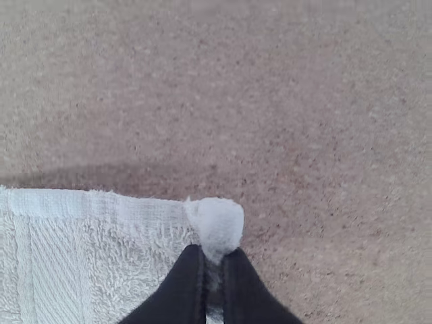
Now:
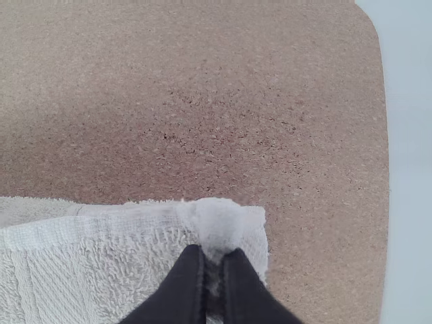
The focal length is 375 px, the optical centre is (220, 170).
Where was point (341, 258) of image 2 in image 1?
out of view
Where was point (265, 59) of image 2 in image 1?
[325, 150]
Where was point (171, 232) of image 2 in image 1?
moved
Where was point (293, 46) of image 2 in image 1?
[371, 113]
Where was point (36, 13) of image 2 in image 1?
out of view
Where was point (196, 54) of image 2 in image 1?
[193, 150]
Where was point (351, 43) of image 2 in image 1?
out of view
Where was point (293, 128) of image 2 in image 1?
[363, 278]
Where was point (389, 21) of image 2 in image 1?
out of view
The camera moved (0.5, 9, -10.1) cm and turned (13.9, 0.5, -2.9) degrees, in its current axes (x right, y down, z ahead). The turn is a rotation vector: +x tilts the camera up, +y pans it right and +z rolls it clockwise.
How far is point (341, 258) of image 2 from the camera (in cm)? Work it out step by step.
In image 1: out of view, so can't triangulate
Depth ≈ 18.7 cm
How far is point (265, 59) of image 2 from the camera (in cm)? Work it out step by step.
In image 1: (325, 150)
Lens distortion: too large to triangulate
Depth ≈ 21.4 cm
